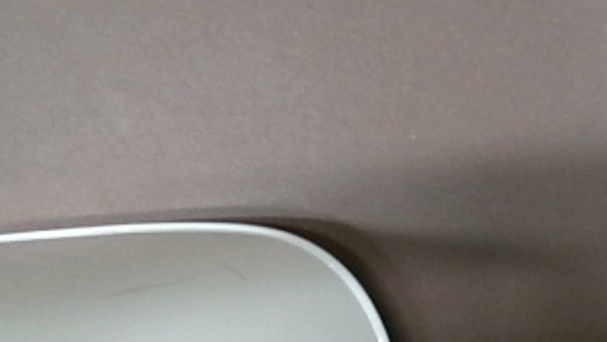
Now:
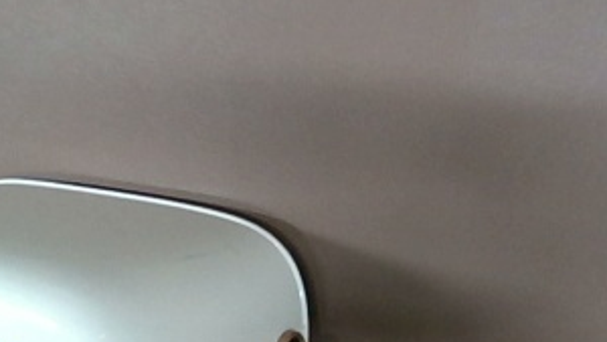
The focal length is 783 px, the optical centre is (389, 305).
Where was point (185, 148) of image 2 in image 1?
[166, 147]
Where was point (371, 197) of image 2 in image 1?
[467, 142]
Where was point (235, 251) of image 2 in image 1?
[242, 274]
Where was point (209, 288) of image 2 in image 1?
[176, 336]
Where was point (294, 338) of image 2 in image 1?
out of view
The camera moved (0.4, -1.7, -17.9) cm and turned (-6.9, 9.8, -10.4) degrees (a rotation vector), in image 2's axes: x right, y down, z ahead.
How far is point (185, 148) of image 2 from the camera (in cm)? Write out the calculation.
Match in image 1: (166, 147)
Lens distortion: small
Corrected for the turn = (166, 147) rotated by (6.9, -9.8, 10.4) degrees = (47, -23)
Disparity in y = -23 - 148 = -171 px
Pixels from centre = -23 - 305 = -328 px
Depth = (focal length · move down - pixels from centre · move ahead) / disparity = (783 · (-1.7) - (-328) · (-17.9)) / (-171) = (-1331.1 - 5871.2) / (-171) = -7202.3 / (-171) = 42.1 cm
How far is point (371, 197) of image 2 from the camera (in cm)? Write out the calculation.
Match in image 1: (467, 142)
Lens distortion: small
Corrected for the turn = (467, 142) rotated by (6.9, -9.8, 10.4) degrees = (371, 47)
Disparity in y = 47 - 197 = -150 px
Pixels from centre = 47 - 305 = -258 px
Depth = (focal length · move down - pixels from centre · move ahead) / disparity = (783 · (-1.7) - (-258) · (-17.9)) / (-150) = (-1331.1 - 4618.2) / (-150) = -5949.3 / (-150) = 39.7 cm
